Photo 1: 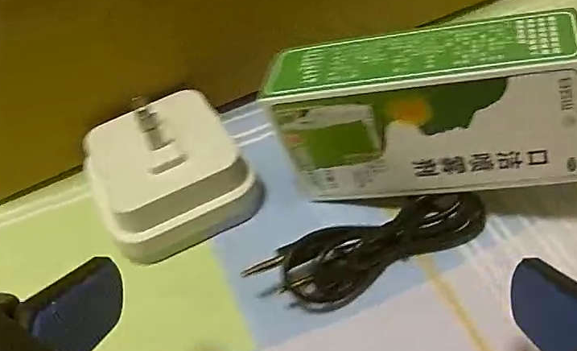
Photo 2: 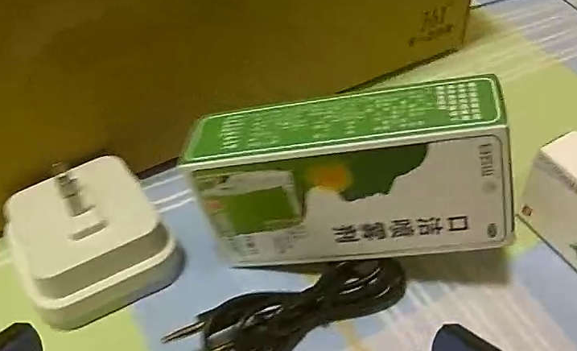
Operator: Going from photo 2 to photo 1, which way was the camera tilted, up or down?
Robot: Down.
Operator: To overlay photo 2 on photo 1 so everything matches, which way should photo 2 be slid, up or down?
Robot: Up.
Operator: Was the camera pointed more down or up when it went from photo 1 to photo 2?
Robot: Up.
